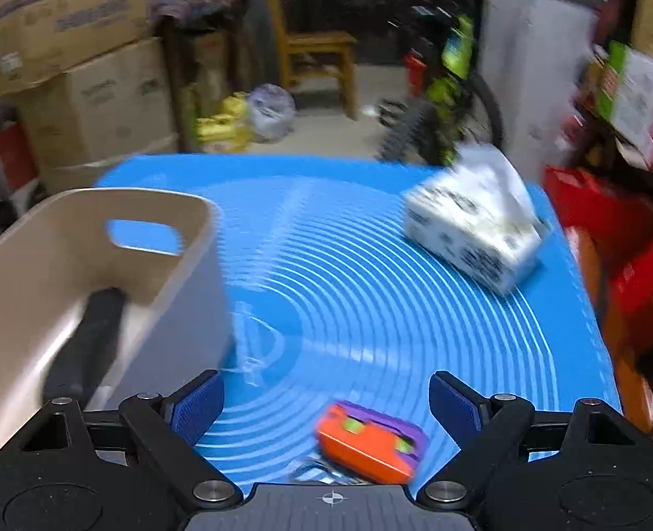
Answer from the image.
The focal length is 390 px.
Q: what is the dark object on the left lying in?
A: it's lying inside the beige bin.
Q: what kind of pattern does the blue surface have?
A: it has raised curved lines that spread out like ripples.
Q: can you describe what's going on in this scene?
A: a black gripper with blue pads is held over a blue-covered table with a beige bin, a tissue pack and a small orange and purple item on it. behind the table is a cluttered space with cardboard boxes, a wooden chair and a bike.
Q: please estimate depth for the surface at (165, 461)
(Unit: centimeters) Number only.
A: 6.2
Q: In the actual world, the surface at (549, 57) is how far from the tissue pack seen at (480, 228)? (Unit: centimeters) Number only.
A: 111.2
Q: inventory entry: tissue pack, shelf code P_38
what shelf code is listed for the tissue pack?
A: P_38
